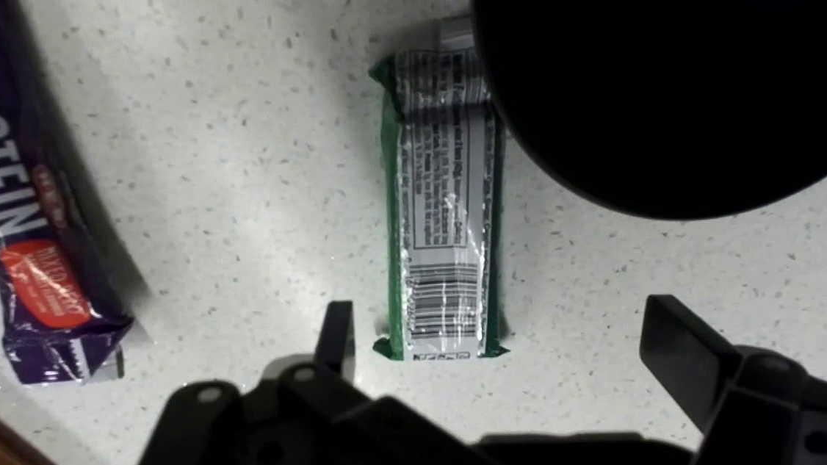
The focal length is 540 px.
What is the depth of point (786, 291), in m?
0.23
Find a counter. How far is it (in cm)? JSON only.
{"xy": [254, 148], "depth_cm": 19.8}
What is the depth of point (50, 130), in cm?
19.1
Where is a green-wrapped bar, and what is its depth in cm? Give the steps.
Pixel: (444, 220)
Edges: (387, 189), (502, 187)
Apparent size = √((502 − 387)² + (189 − 187)²) = 115 px
Real size ≈ 4.0 cm
Depth = focal length × real size ÷ apparent size = 540 × 4.0 ÷ 115 = 18.8 cm
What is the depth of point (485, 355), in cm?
21.5
